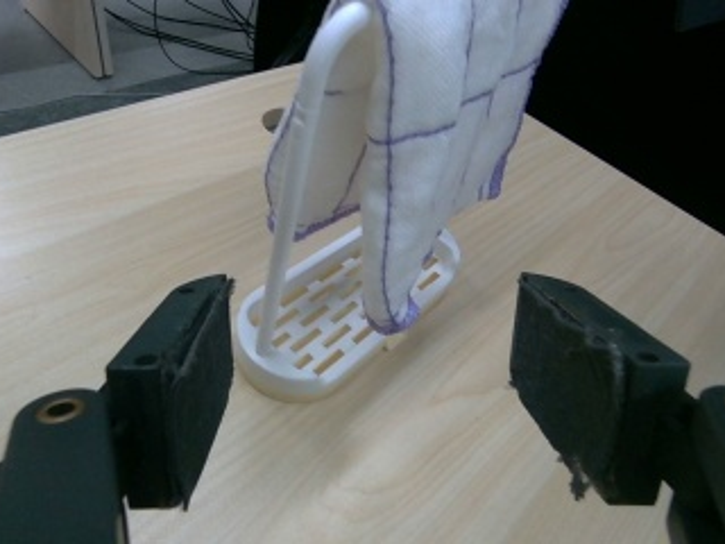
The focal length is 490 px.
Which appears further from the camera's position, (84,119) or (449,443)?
(84,119)

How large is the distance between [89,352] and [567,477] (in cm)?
26.3

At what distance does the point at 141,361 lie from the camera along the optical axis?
65 mm

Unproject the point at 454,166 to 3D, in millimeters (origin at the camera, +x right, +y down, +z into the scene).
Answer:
(37, -43, 201)

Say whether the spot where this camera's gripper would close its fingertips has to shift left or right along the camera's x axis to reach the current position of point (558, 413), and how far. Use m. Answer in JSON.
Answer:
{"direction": "right", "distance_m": 0.030}

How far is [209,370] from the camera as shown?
3.05 inches

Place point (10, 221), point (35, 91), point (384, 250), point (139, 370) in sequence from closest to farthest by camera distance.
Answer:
point (139, 370)
point (384, 250)
point (10, 221)
point (35, 91)

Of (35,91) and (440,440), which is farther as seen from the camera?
(35,91)

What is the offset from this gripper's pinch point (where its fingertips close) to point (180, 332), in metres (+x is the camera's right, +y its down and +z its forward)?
(-0.030, 0.001, -0.043)

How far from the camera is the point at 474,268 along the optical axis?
0.364 m

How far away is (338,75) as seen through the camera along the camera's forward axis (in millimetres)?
153

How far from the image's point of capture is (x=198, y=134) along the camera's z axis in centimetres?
39.2

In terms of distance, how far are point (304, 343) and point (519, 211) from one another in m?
0.243

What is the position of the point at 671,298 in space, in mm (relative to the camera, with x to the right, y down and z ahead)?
(239, 20, 393)

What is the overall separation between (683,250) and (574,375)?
43.6 centimetres

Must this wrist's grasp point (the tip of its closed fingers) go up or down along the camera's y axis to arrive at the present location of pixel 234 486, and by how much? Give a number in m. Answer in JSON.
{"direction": "down", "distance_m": 0.092}

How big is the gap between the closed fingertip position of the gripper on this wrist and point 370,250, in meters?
0.071

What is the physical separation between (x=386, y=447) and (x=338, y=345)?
5.9 centimetres

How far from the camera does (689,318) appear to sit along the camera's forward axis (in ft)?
1.256

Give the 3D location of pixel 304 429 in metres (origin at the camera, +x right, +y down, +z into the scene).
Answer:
(-0.030, 0.081, 0.251)

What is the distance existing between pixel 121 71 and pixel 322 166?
1606 millimetres

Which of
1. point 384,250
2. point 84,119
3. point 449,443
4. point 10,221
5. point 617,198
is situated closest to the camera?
point 384,250

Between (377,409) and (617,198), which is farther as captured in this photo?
(617,198)

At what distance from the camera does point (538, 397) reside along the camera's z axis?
93 millimetres

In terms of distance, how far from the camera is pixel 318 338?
275 mm

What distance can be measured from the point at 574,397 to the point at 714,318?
389 mm

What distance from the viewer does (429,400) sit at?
281 millimetres
